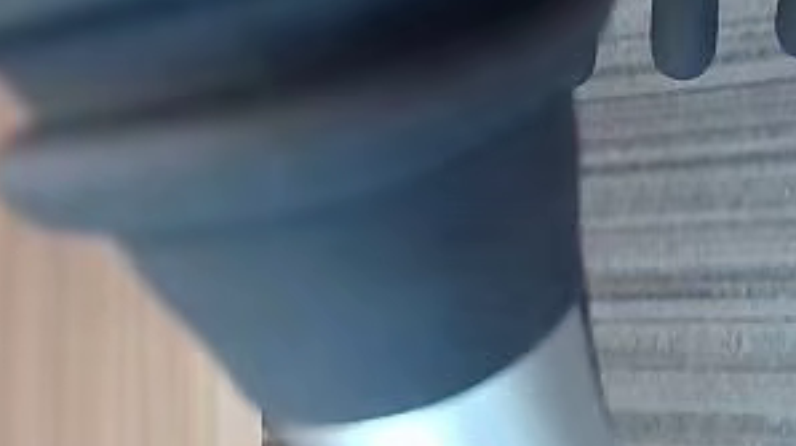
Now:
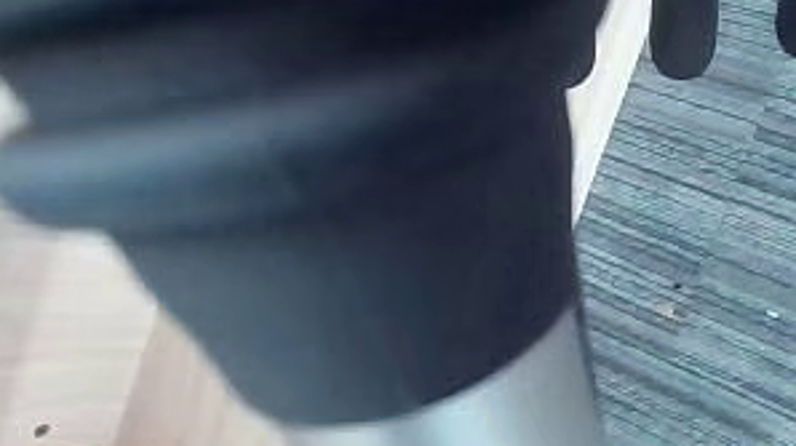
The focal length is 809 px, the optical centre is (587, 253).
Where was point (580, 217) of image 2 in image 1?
hidden
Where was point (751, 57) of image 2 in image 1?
hidden
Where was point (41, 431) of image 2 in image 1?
out of view
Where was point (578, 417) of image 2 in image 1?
on the gripper
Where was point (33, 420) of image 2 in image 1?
out of view
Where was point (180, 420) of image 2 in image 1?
out of view
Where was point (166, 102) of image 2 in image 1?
on the gripper
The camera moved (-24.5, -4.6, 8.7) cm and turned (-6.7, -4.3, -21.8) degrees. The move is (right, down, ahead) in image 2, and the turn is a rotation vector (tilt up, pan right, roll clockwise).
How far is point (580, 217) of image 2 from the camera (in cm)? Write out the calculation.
In image 1: hidden, so can't triangulate
Depth by eye: about 68.5 cm
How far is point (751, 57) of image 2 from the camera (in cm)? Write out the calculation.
In image 1: hidden, so can't triangulate
Depth by eye: about 63.2 cm
